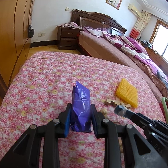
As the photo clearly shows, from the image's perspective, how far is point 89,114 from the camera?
10.0 cm

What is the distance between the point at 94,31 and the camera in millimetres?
1483

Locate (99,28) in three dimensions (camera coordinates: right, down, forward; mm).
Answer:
(426, -1476, 1695)

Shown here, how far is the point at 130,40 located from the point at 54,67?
1757 mm

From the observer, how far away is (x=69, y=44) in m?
1.557

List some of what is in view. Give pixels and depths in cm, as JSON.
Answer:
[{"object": "crumpled purple plastic bag", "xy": [81, 103], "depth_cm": 10.7}]

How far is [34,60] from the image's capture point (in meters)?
0.234

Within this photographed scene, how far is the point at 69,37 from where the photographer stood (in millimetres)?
1431

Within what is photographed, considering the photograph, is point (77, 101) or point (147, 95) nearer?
point (77, 101)

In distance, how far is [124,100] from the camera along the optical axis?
0.201 metres

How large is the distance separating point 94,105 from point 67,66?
17.4 cm

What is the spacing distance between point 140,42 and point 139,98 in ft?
11.185

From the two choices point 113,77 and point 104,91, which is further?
point 113,77

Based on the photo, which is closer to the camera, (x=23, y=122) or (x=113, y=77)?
(x=23, y=122)

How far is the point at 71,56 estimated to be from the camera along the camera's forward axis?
29.9 cm

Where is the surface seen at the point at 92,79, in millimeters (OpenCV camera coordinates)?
(24, -14, 235)

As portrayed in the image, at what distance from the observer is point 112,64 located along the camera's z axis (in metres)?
0.339

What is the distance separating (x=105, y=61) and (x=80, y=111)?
0.303 metres
